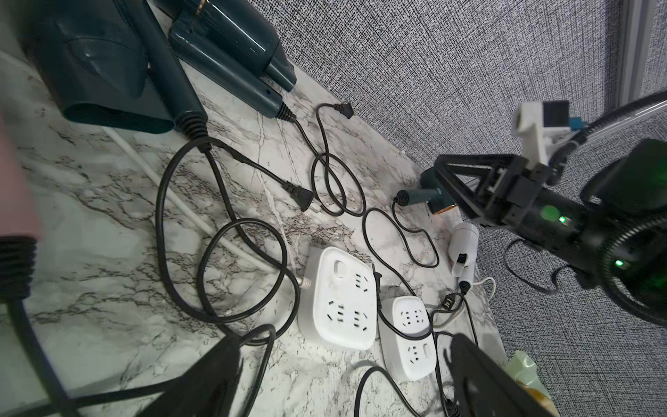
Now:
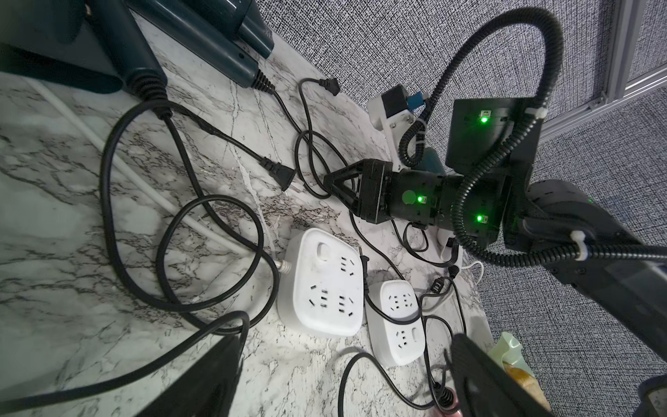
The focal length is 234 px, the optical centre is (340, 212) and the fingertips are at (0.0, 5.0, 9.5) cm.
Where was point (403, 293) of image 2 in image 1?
[414, 309]
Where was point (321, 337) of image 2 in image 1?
[337, 350]
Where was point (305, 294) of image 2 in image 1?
[323, 309]
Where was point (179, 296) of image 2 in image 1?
[215, 309]
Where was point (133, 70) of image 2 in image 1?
[182, 113]
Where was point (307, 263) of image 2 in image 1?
[325, 280]
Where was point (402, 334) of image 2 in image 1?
[413, 349]
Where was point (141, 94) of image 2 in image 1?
[187, 132]
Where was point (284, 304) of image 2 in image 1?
[304, 318]
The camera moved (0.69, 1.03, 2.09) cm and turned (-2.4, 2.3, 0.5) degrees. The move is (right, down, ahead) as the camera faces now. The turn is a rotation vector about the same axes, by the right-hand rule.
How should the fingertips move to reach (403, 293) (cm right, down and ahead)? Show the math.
Match in image 1: (414, 309)
Lens distortion: small
With the camera's turn undone = (414, 309) rotated by (2.4, -2.3, -0.5) degrees = (403, 296)
Disparity in y = 296 - 293 = 3 px, too small to triangulate
Depth by eye ~ 33.4 cm
Right of the camera ~ 9.0 cm
Down from the camera ~ 10.9 cm
Offset = (right, down, depth) - fingertips = (9.0, 10.9, 33.4) - (0.0, 5.0, 9.5) = (9.0, 5.9, 23.9) cm
Would closing now pinch that exact spot? no
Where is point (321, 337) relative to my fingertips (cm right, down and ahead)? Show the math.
Match in image 1: (337, 350)
Lens distortion: small
With the camera's turn undone = (337, 350) rotated by (2.4, -2.3, -0.5) degrees = (329, 337)
Disparity in x = 329 - 321 = 8 px, too small to triangulate
Depth by eye ~ 22.8 cm
Right of the camera ~ -1.8 cm
Down from the camera ~ 11.4 cm
Offset = (right, down, depth) - fingertips = (-1.8, 11.4, 22.8) - (0.0, 5.0, 9.5) = (-1.8, 6.4, 13.3) cm
Would closing now pinch that exact spot? no
